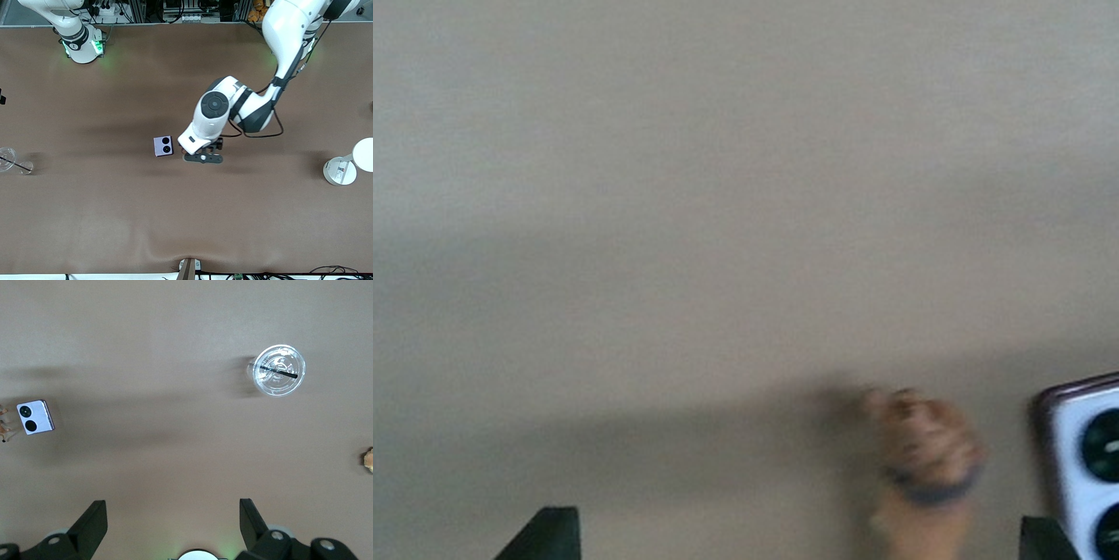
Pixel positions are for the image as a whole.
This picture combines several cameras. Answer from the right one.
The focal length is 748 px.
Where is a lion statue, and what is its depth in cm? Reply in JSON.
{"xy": [921, 511], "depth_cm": 25.3}
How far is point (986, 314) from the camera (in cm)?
29.4
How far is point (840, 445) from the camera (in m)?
0.297
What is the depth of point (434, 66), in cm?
26.3
